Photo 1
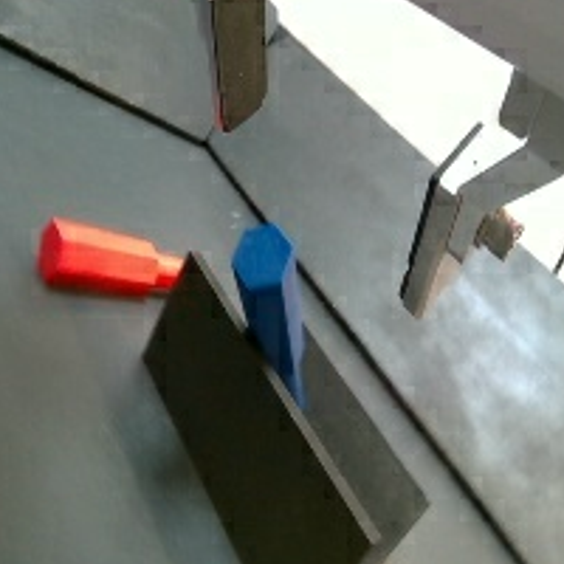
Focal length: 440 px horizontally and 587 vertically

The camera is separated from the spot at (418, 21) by 577 millimetres.
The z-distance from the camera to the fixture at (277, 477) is 165 millimetres.
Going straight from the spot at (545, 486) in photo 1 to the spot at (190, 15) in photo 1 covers 503 millimetres.
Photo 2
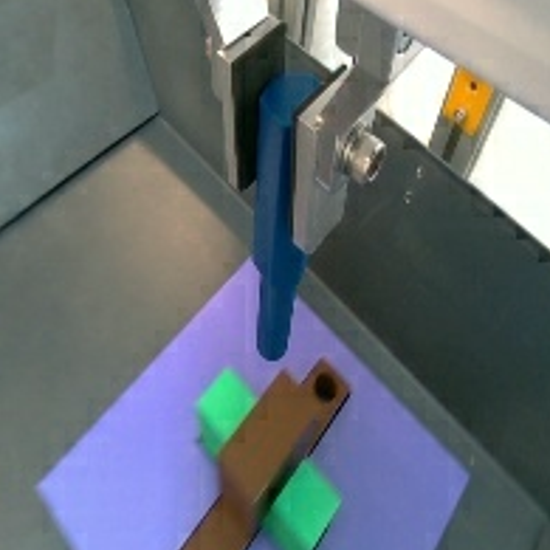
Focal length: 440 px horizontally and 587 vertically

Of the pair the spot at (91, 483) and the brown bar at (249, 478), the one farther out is the spot at (91, 483).
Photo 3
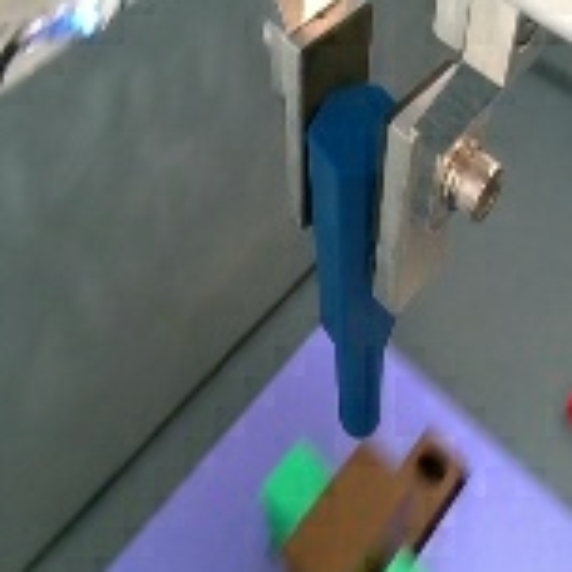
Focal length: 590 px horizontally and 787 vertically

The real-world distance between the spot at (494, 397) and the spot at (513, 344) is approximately 43 millimetres.
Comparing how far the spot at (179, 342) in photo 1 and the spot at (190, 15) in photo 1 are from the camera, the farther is the spot at (190, 15) in photo 1.
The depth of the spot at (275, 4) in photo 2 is 477 millimetres.
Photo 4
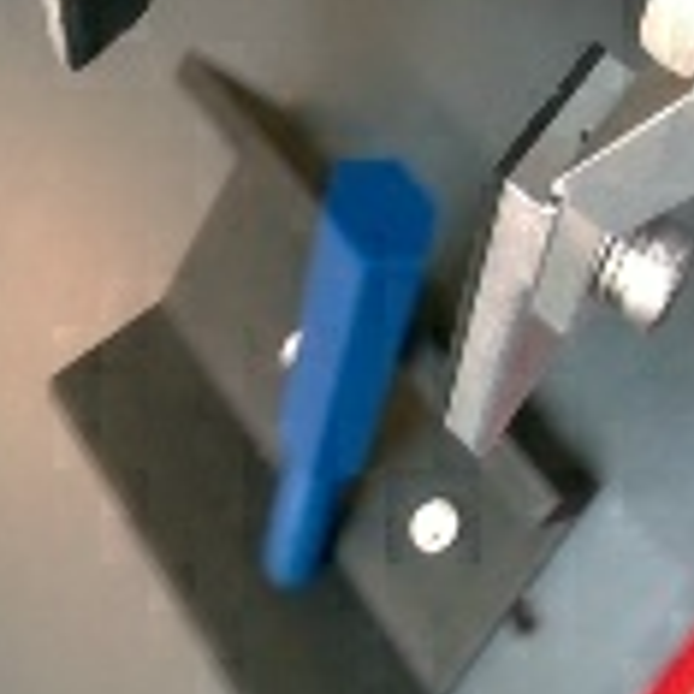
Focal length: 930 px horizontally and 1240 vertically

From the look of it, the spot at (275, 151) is 220 millimetres from the camera.
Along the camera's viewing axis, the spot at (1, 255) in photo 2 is 453 millimetres out.
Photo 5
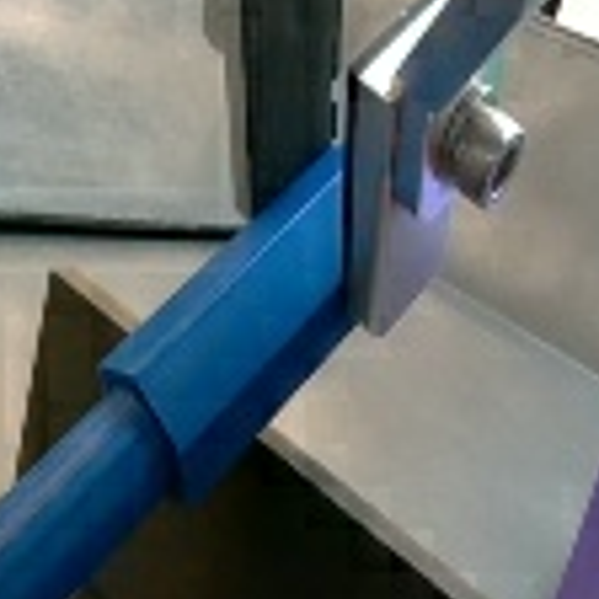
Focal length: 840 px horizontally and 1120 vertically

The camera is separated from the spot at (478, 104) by 121 millimetres.
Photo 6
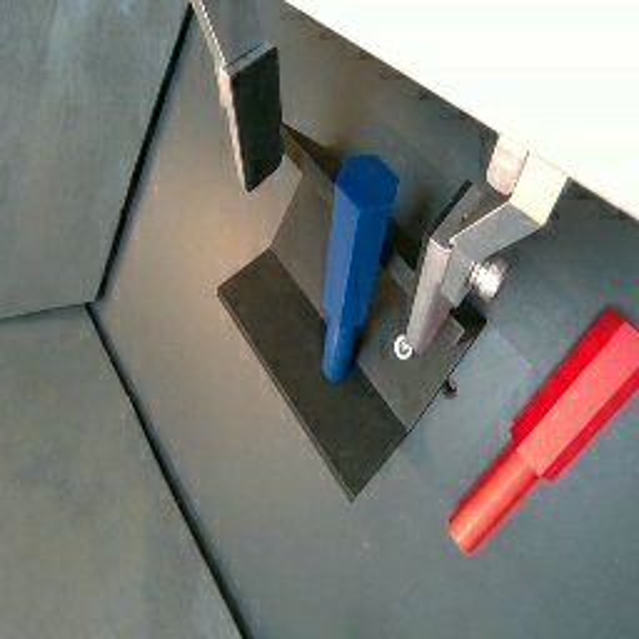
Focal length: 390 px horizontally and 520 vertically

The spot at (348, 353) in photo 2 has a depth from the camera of 380 millimetres.
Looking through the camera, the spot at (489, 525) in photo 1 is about 332 millimetres away.
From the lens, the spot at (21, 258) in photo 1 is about 209 millimetres away.
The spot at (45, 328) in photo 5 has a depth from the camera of 180 millimetres.
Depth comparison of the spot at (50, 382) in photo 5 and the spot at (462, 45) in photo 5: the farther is the spot at (50, 382) in photo 5.
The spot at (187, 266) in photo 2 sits 469 millimetres from the camera.
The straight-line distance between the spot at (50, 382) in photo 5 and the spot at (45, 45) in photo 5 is 247 millimetres.
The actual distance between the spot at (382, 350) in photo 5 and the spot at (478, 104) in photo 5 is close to 292 millimetres.
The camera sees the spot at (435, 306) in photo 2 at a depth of 402 millimetres.
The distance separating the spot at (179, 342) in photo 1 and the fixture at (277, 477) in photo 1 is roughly 67 millimetres.
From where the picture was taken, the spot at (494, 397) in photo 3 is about 440 millimetres away.
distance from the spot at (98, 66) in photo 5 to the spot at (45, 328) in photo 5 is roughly 259 millimetres
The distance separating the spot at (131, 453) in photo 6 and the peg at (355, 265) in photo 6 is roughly 269 millimetres.
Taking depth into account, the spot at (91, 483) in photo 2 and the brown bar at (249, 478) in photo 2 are 138 millimetres apart.
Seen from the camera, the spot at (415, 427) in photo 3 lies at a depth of 374 millimetres.
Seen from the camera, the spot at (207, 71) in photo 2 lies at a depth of 489 millimetres.
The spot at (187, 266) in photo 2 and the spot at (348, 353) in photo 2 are 189 millimetres apart.
